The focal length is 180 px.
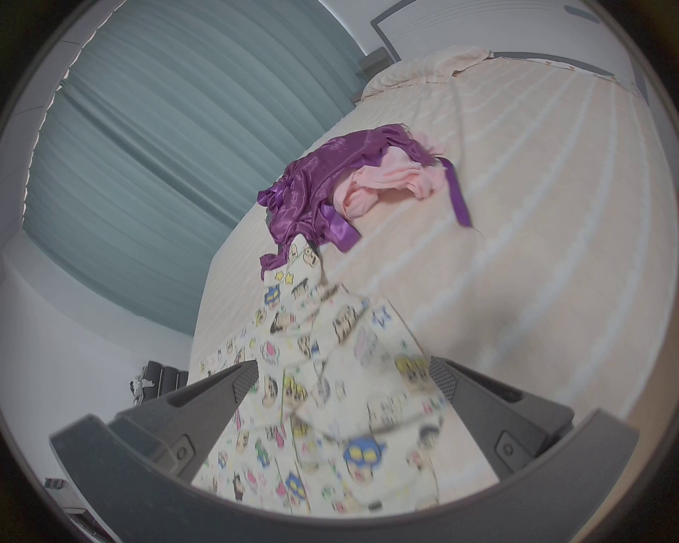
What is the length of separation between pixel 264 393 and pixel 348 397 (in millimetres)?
174

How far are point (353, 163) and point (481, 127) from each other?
10.57 inches

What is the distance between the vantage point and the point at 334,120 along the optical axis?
3.882ft

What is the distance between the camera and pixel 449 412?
120mm

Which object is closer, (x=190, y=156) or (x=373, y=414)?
(x=373, y=414)

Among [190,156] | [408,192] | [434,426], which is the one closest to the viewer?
[434,426]

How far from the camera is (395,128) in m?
0.274

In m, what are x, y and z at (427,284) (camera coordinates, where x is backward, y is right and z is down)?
(-0.195, 0.101, 0.014)

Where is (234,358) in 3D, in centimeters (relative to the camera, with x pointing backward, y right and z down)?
(-37.1, -24.7, 20.5)

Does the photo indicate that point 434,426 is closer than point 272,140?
Yes

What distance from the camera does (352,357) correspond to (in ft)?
0.641

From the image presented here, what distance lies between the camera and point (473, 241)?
179mm

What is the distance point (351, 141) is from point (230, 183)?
1.313 m

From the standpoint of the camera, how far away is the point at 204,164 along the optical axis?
3.351ft

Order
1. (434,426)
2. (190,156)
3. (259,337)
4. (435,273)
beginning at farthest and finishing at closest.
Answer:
(190,156), (259,337), (435,273), (434,426)

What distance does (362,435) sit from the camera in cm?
14.6

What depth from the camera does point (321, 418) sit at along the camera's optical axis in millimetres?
190

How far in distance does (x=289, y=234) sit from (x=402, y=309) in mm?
276

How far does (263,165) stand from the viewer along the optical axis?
120.9 cm

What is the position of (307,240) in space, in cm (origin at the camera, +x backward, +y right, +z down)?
(-34.8, -6.1, -6.1)

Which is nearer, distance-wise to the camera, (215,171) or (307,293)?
(307,293)

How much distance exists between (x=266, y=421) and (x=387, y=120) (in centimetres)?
84.3

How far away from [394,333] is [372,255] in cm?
12.3
